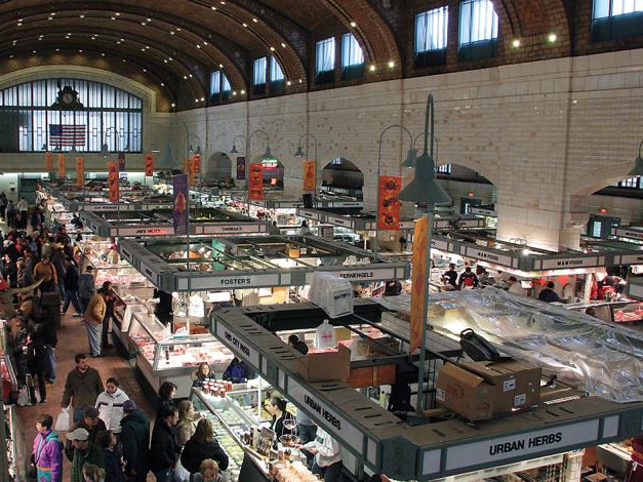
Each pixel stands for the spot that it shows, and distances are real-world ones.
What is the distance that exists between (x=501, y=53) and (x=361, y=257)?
8474mm

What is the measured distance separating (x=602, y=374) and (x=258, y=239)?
396 inches

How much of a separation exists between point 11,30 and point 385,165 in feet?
78.5

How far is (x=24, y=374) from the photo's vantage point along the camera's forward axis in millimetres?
11614

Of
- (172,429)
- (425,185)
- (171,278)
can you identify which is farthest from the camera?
(171,278)

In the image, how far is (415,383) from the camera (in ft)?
20.4

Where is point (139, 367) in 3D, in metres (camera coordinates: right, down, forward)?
(-3.14, 2.19, 12.97)

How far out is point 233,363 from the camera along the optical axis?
10361 millimetres

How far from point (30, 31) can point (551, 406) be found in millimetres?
40205

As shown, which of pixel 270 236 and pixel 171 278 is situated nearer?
pixel 171 278

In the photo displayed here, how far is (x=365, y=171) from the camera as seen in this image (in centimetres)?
2502

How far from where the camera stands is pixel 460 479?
5668 mm

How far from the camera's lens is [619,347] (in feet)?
22.1

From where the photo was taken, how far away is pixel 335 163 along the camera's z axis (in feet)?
132

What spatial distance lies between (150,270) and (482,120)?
1131 cm

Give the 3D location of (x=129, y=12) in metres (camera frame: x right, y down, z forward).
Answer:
(-8.33, -9.93, 32.57)

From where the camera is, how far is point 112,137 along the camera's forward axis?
5038cm

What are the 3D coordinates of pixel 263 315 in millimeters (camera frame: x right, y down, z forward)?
(-576, 732, 7448)

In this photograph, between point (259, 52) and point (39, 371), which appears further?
point (259, 52)

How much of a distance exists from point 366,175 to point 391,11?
518cm

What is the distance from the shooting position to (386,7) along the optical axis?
23108 millimetres

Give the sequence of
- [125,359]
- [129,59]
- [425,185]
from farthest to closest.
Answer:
[129,59] > [125,359] > [425,185]
